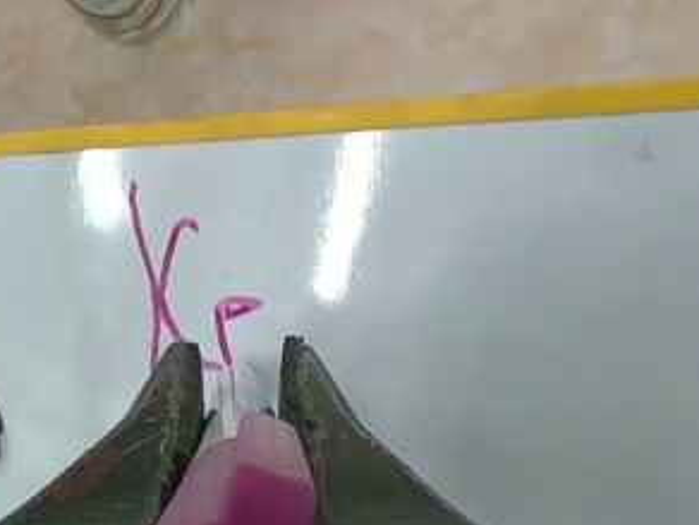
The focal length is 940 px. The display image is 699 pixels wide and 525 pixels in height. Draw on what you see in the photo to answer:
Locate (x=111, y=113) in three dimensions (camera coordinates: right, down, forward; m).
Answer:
(-0.135, -0.084, 0.522)

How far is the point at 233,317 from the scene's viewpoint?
0.207m

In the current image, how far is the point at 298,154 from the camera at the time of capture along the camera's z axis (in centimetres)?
19.5

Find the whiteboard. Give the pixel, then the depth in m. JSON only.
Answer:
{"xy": [661, 348], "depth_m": 0.165}

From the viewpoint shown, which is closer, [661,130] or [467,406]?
[661,130]

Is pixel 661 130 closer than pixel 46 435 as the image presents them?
Yes

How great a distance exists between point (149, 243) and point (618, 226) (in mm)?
104

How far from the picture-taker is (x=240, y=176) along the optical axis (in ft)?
0.660

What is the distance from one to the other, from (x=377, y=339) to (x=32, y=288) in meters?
0.096

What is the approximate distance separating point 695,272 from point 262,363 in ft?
0.296

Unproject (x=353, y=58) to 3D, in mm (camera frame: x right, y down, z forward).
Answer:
(1, -103, 473)

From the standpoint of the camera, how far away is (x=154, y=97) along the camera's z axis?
0.516 meters

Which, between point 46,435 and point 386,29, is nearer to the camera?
point 46,435

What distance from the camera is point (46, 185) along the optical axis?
0.225 m

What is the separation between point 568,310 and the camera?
0.173m

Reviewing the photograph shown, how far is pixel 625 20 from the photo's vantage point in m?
0.424

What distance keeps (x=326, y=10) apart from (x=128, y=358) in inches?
12.47

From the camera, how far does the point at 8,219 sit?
0.764 ft
